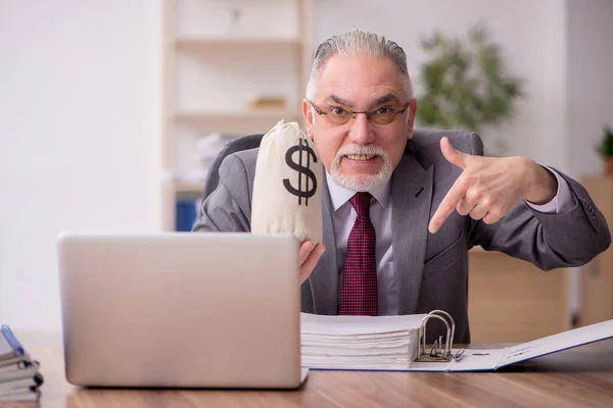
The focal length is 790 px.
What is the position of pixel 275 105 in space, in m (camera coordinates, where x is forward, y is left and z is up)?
(4.34, 0.17, 0.54)

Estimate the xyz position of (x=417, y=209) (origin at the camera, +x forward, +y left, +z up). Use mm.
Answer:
(1903, -268, -14)

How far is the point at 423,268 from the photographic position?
6.20 ft

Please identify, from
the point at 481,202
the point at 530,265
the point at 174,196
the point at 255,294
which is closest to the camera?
the point at 255,294

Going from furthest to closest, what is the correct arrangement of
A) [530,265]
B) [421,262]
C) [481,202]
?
[530,265] → [421,262] → [481,202]

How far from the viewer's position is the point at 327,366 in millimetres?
1293

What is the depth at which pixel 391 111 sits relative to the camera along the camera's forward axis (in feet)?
6.19

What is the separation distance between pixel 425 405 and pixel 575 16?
15.1 ft

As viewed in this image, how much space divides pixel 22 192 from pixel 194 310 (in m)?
3.78

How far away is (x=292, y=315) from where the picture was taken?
3.63 ft

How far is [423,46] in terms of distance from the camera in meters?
4.58

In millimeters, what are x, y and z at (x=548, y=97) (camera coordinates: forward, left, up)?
(4949, -1518, 671)

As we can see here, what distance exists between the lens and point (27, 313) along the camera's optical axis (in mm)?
4590

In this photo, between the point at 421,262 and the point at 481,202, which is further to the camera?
the point at 421,262

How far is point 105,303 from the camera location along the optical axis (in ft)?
3.67

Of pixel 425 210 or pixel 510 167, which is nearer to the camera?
pixel 510 167

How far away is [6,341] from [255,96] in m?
3.25

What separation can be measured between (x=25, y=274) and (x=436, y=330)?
3365 millimetres

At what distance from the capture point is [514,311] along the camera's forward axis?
11.0ft

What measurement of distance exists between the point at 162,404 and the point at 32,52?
12.9 ft

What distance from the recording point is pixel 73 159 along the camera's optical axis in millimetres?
4621

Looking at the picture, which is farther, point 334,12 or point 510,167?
point 334,12

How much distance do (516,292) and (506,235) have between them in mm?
1463
